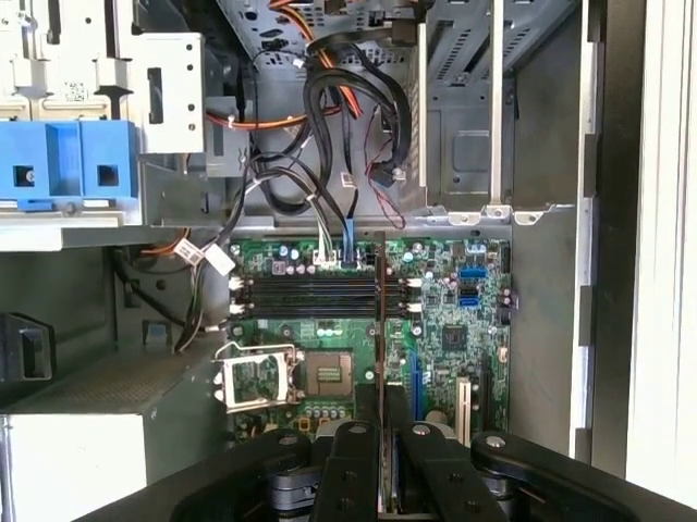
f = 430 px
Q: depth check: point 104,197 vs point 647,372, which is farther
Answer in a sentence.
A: Out of point 104,197 and point 647,372, the one further from the camera is point 647,372.
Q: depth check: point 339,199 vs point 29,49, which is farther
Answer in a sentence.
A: Out of point 339,199 and point 29,49, the one further from the camera is point 339,199.
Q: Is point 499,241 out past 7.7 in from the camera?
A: yes
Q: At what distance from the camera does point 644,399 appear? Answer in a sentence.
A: From where the picture was taken, point 644,399 is about 15.3 in away.
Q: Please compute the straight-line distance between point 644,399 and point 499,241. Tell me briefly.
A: Straight-line distance, point 644,399 to point 499,241: 8.0 in.
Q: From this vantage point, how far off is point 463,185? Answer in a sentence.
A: Point 463,185 is at a depth of 14.9 in.
